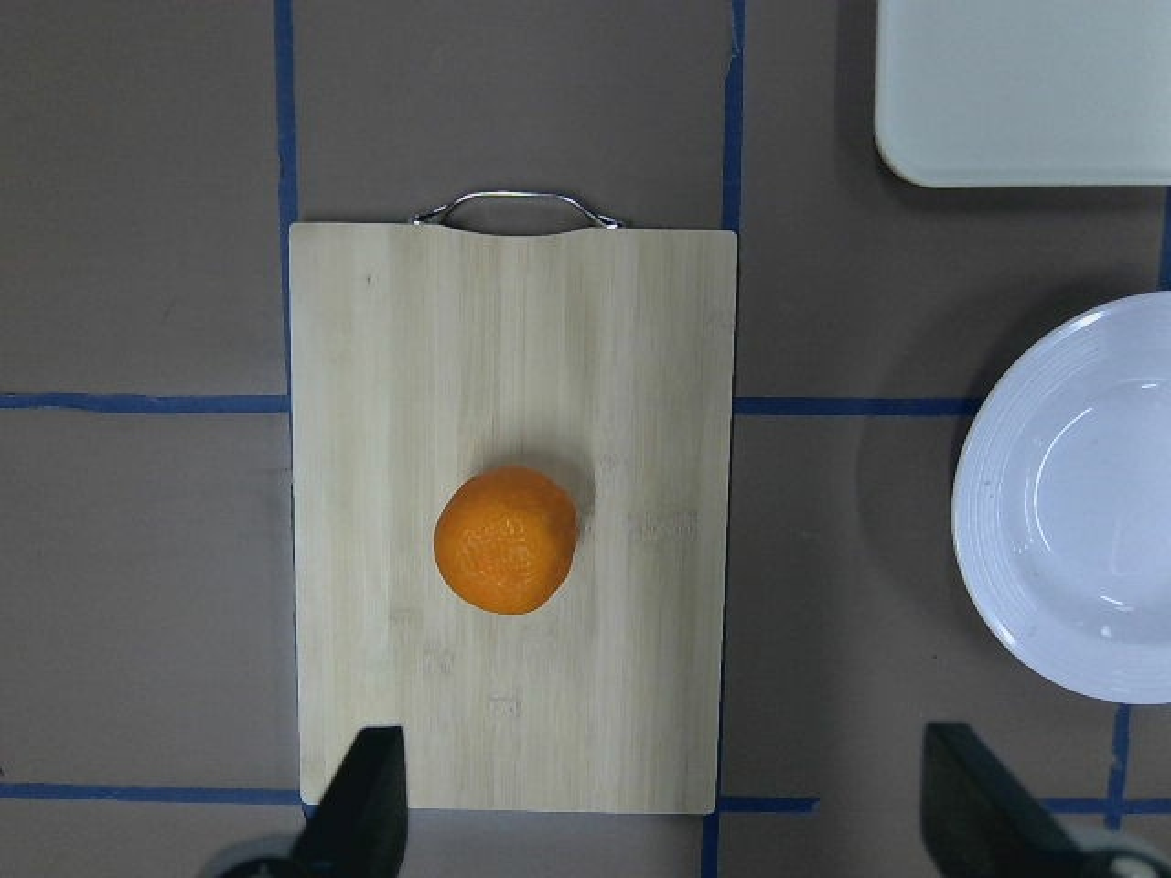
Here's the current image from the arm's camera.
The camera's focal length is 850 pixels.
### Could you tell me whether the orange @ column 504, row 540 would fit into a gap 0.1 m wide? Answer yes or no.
Yes.

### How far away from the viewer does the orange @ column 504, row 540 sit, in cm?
40.7

